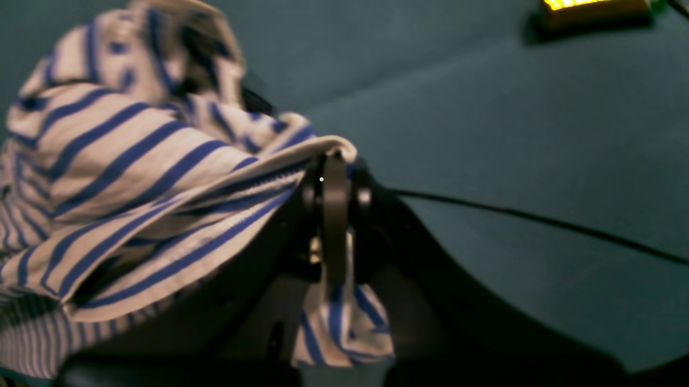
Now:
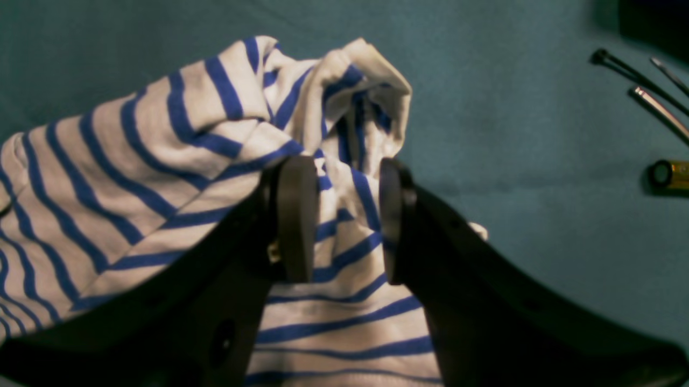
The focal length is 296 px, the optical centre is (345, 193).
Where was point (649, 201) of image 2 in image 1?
[540, 54]
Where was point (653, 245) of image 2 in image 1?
[557, 105]
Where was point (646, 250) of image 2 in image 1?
[548, 114]
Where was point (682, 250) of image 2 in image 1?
[602, 103]
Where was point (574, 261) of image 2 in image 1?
[458, 144]
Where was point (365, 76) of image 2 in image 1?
[166, 13]
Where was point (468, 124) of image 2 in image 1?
[319, 32]
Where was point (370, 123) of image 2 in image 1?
[215, 56]
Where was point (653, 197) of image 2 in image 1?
[545, 48]
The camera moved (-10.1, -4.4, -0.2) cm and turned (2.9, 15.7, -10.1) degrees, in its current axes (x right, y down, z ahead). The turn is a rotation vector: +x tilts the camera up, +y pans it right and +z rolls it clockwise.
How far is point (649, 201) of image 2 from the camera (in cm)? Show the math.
In image 1: (540, 54)
Lens distortion: small
Without the rotation = (540, 54) rotated by (-2.9, -15.7, 10.1) degrees = (453, 113)
Parallax in x = 453 - 649 = -196 px
Pixels from centre = 453 - 345 = 108 px
Depth = (focal length · move right - pixels from centre · move ahead) / parallax = (296 · (-10.1) - 108 · (-0.2)) / (-196) = (-2989.6 - (-21.6)) / (-196) = -2968 / (-196) = 15.1 cm
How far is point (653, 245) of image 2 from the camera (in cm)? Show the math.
In image 1: (557, 105)
Lens distortion: small
Without the rotation = (557, 105) rotated by (-2.9, -15.7, 10.1) degrees = (460, 158)
Parallax in x = 460 - 653 = -193 px
Pixels from centre = 460 - 345 = 115 px
Depth = (focal length · move right - pixels from centre · move ahead) / parallax = (296 · (-10.1) - 115 · (-0.2)) / (-193) = (-2989.6 - (-23)) / (-193) = -2966.6 / (-193) = 15.4 cm
